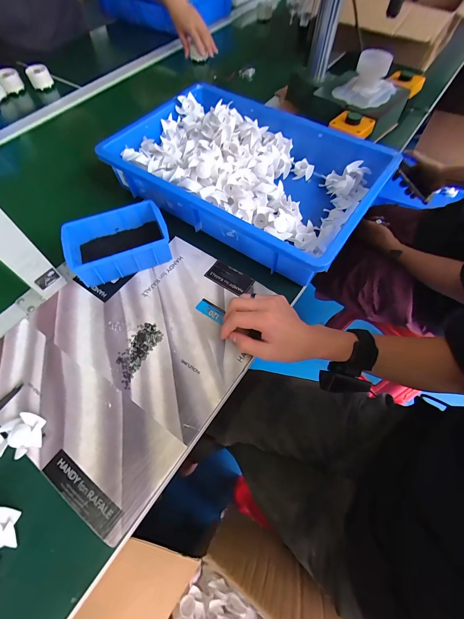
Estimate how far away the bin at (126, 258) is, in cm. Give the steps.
Edge pixels: (64, 259), (168, 230)
Physical size ≈ 16.7 cm
Size in the image = √((168 − 64)² + (259 − 230)²) = 108 px
Focal length ≈ 280 px
Distance from the camera = focal length × physical size ÷ size in the image = 280 × 16.7 ÷ 108 = 43.3 cm
